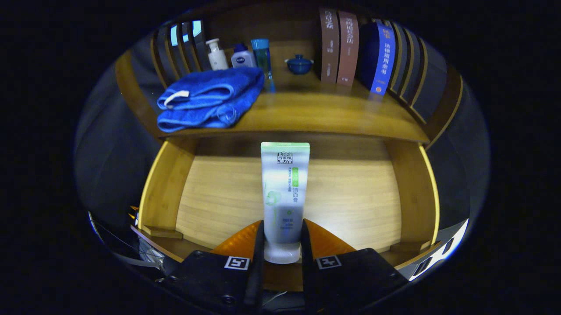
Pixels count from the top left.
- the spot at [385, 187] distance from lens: 25 cm
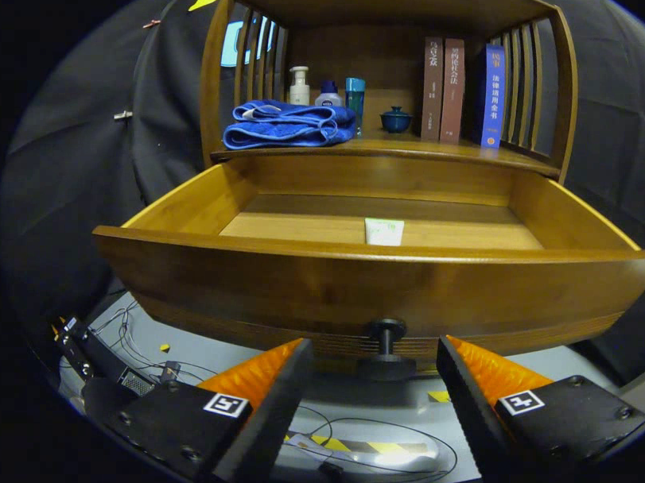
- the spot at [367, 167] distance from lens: 41 cm
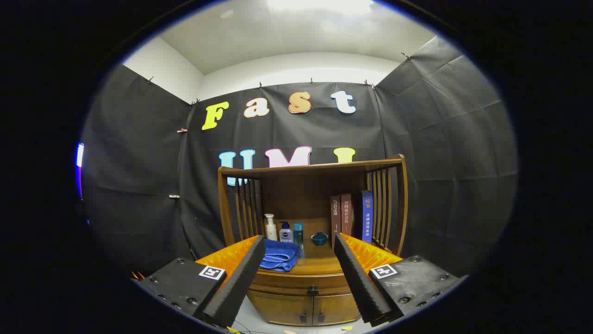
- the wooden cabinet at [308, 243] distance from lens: 62 cm
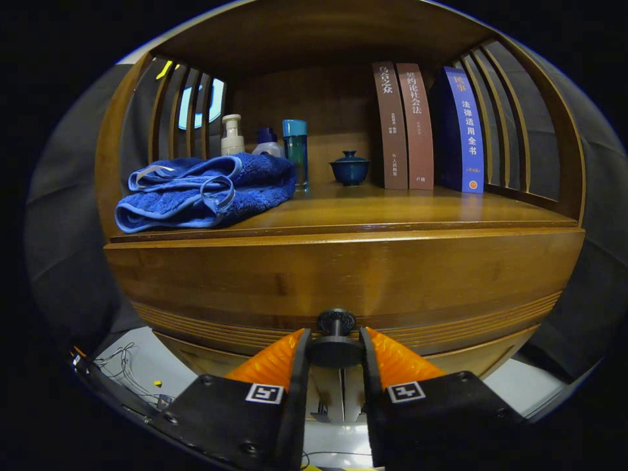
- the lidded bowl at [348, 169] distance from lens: 34 cm
